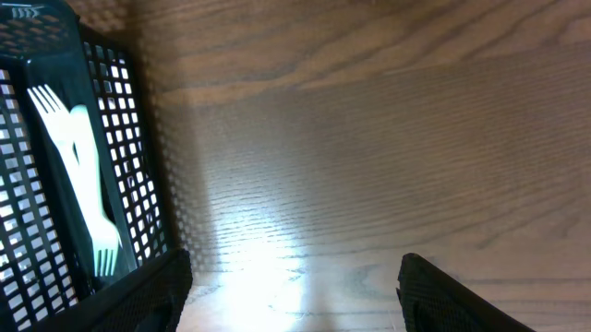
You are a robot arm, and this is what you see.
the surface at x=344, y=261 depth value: 0.301 meters
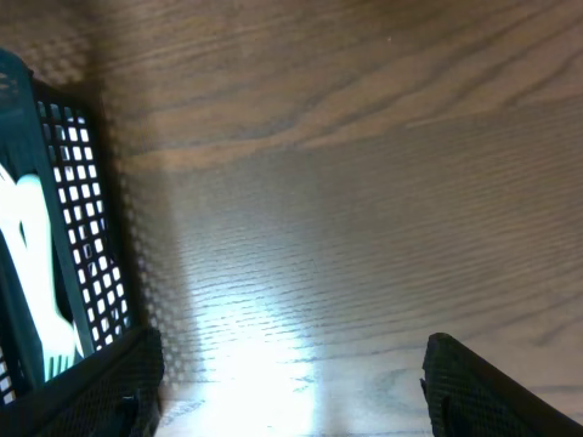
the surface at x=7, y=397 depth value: 0.294 meters
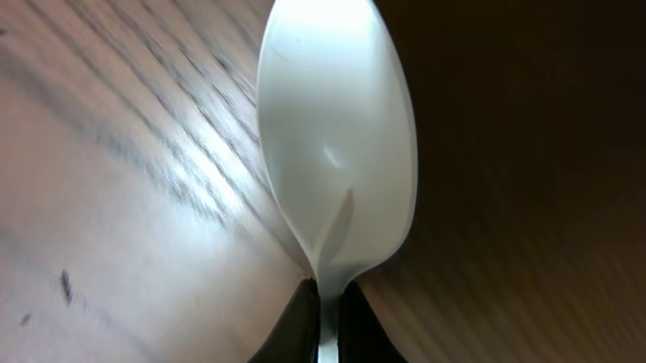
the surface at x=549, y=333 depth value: 0.117 meters
